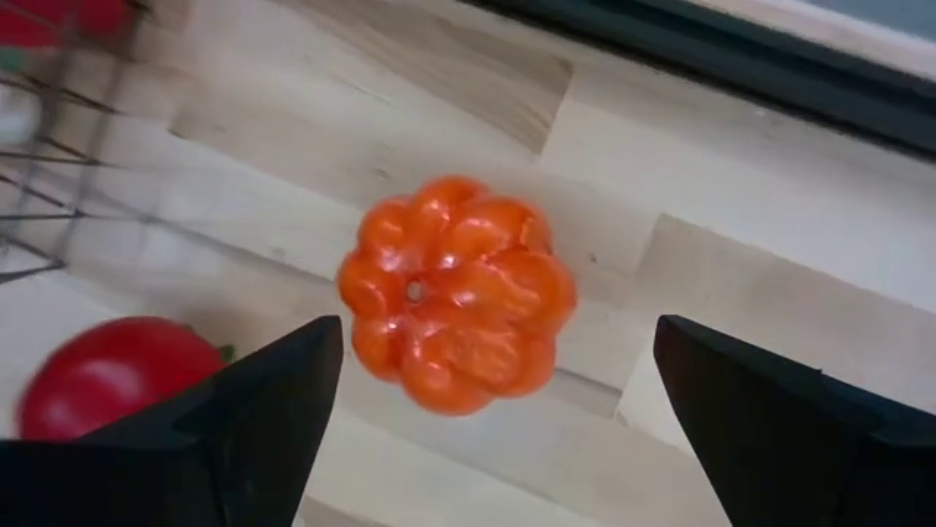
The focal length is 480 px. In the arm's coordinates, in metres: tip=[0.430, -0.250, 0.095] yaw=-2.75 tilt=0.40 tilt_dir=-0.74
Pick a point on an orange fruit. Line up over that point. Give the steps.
Orange fruit: pixel (457, 293)
Going straight down, the gripper lands at: (520, 322)
Error right in the image ≈ -0.019 m
Error up in the image ≈ 0.008 m
Image right, in the arm's axes = (cos(yaw), sin(yaw)) = (cos(-2.75), sin(-2.75)) = (-0.924, -0.382)
Image up, in the arm's axes = (-sin(yaw), cos(yaw)) = (0.382, -0.924)
Move = error right * image right + error up * image up = -0.019 * (-0.924, -0.382) + 0.008 * (0.382, -0.924) = (0.021, 0.000) m
New position = tip + move = (0.430, -0.250) + (0.021, 0.000) = (0.451, -0.250) m
Length of the move = sqrt(0.021^2 + 0.000^2) = 0.021 m
Lined up already (within 0.02 m)? 0.021 >= 0.02, so no
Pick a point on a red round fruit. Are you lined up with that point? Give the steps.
Red round fruit: pixel (108, 376)
Going straight down, the gripper lands at: (520, 322)
Error right in the image ≈ -0.143 m
Error up in the image ≈ -0.023 m
Image right, in the arm's axes = (cos(yaw), sin(yaw)) = (cos(-2.75), sin(-2.75)) = (-0.924, -0.382)
Image up, in the arm's axes = (-sin(yaw), cos(yaw)) = (0.382, -0.924)
Move = error right * image right + error up * image up = -0.143 * (-0.924, -0.382) + (-0.023) * (0.382, -0.924) = (0.123, 0.076) m
New position = tip + move = (0.430, -0.250) + (0.123, 0.076) = (0.553, -0.174) m
Length of the move = sqrt(0.123^2 + 0.076^2) = 0.145 m
Lined up (within 0.02 m)? 0.145 >= 0.02, so no
